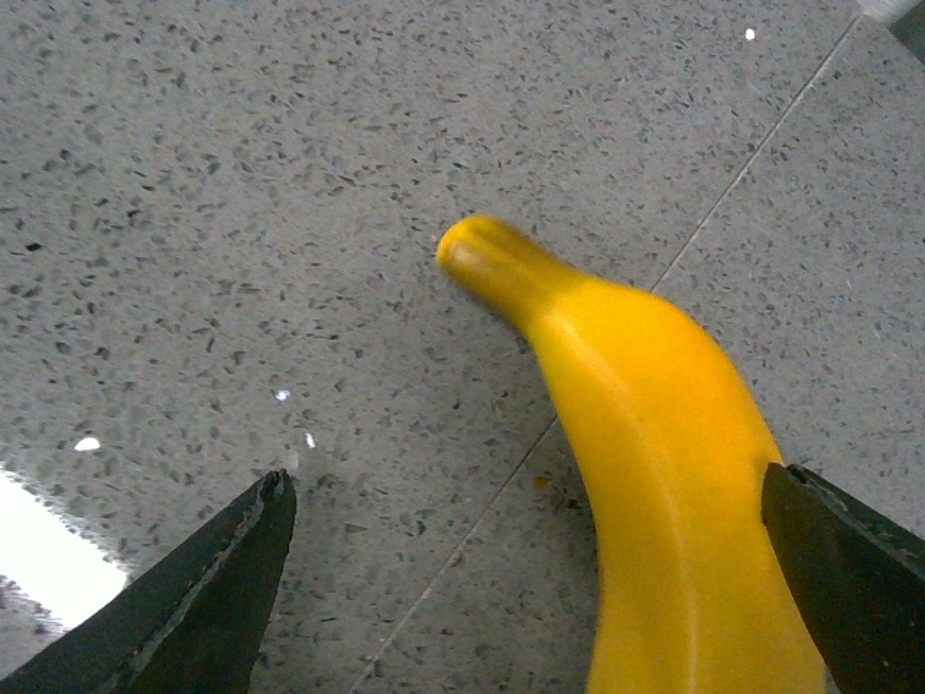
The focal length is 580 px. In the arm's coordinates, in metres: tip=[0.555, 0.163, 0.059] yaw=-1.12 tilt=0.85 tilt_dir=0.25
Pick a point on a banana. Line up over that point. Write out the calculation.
Banana: pixel (672, 444)
Spot straight below the gripper: (468, 493)
Offset right in the image ≈ 0.030 m
Offset up in the image ≈ 0.008 m
Image right, in the arm's axes = (cos(yaw), sin(yaw)) = (cos(-1.12), sin(-1.12)) = (0.436, -0.900)
Image up, in the arm's axes = (-sin(yaw), cos(yaw)) = (0.900, 0.436)
Move = offset right × image right + offset up × image up = 0.030 × (0.436, -0.900) + 0.008 × (0.900, 0.436) = (0.020, -0.024) m
Target = tip + move = (0.555, 0.163) + (0.020, -0.024) = (0.575, 0.139) m
Length of the move = √(0.020² + (-0.024)²) = 0.031 m
Already lined up (within 0.02 m)? 0.031 ≥ 0.02, so no
